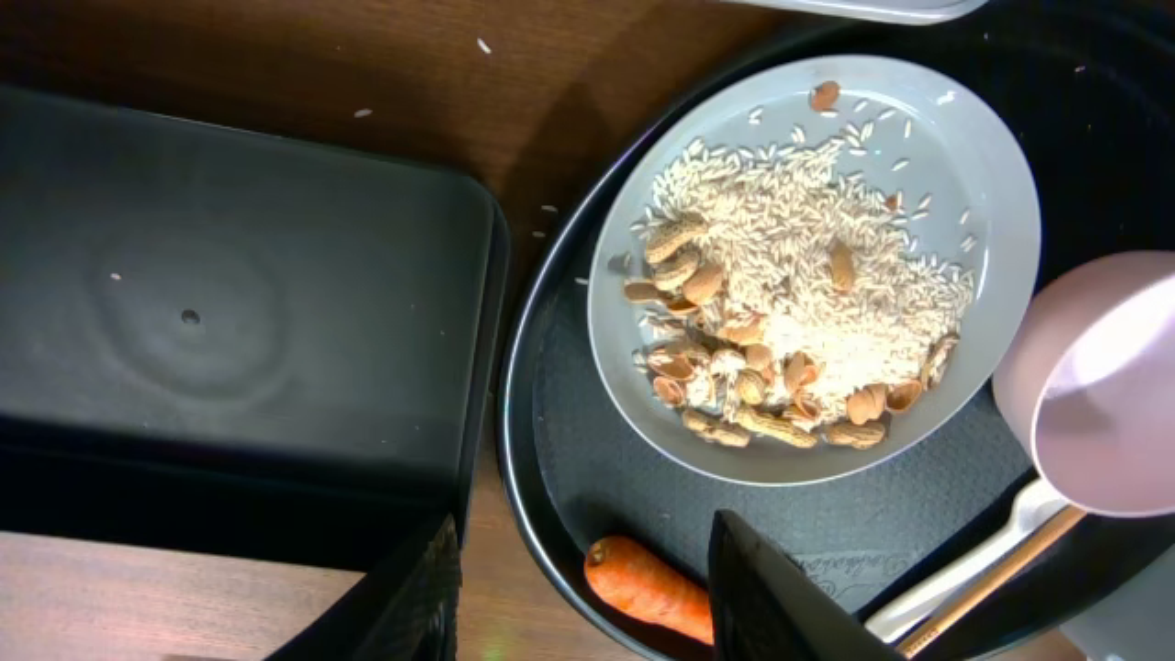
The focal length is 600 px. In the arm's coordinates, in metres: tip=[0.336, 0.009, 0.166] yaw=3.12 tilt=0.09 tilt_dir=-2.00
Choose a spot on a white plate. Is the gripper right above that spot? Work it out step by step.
White plate: at (968, 166)
Spot straight below the gripper: (574, 268)
Gap right in the picture ≈ 0.158 m
Gap up in the picture ≈ 0.042 m
Picture right, in the arm's axes = (cos(yaw), sin(yaw)) = (cos(3.12), sin(3.12)) = (-1.000, 0.022)
Picture up, in the arm's axes = (-sin(yaw), cos(yaw)) = (-0.022, -1.000)
Move = gap right × picture right + gap up × picture up = 0.158 × (-1.000, 0.022) + 0.042 × (-0.022, -1.000) = (-0.159, -0.039) m
Goal = tip + move = (0.336, 0.009) + (-0.159, -0.039) = (0.177, -0.030) m
Distance to move = √((-0.159)² + (-0.039)²) = 0.164 m
Lined up (within 0.02 m)? 0.164 ≥ 0.02, so no
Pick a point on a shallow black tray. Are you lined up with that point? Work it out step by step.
Shallow black tray: at (250, 296)
Spot straight below the gripper: (574, 268)
Gap right in the picture ≈ -0.142 m
Gap up in the picture ≈ -0.016 m
Picture right, in the arm's axes = (cos(yaw), sin(yaw)) = (cos(3.12), sin(3.12)) = (-1.000, 0.022)
Picture up, in the arm's axes = (-sin(yaw), cos(yaw)) = (-0.022, -1.000)
Move = gap right × picture right + gap up × picture up = -0.142 × (-1.000, 0.022) + (-0.016) × (-0.022, -1.000) = (0.142, 0.013) m
Goal = tip + move = (0.336, 0.009) + (0.142, 0.013) = (0.478, 0.022) m
Distance to move = √(0.142² + 0.013²) = 0.143 m
Lined up (within 0.02 m)? 0.143 ≥ 0.02, so no
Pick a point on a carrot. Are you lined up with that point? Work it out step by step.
Carrot: at (634, 581)
Spot straight below the gripper: (574, 268)
Gap right in the picture ≈ 0.029 m
Gap up in the picture ≈ -0.156 m
Picture right, in the arm's axes = (cos(yaw), sin(yaw)) = (cos(3.12), sin(3.12)) = (-1.000, 0.022)
Picture up, in the arm's axes = (-sin(yaw), cos(yaw)) = (-0.022, -1.000)
Move = gap right × picture right + gap up × picture up = 0.029 × (-1.000, 0.022) + (-0.156) × (-0.022, -1.000) = (-0.026, 0.157) m
Goal = tip + move = (0.336, 0.009) + (-0.026, 0.157) = (0.310, 0.166) m
Distance to move = √((-0.026)² + 0.157²) = 0.159 m
Lined up (within 0.02 m)? 0.159 ≥ 0.02, so no
